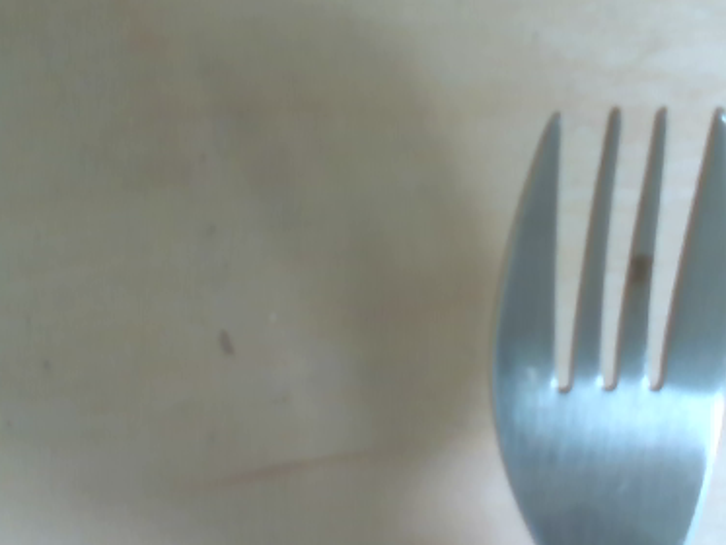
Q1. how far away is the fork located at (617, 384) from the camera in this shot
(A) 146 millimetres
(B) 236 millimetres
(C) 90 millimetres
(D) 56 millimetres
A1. A

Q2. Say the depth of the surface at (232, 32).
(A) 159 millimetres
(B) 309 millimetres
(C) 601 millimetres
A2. A

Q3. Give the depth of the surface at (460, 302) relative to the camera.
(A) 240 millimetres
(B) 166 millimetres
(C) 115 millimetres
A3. B

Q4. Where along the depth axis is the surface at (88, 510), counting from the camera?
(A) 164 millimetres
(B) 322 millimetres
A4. A

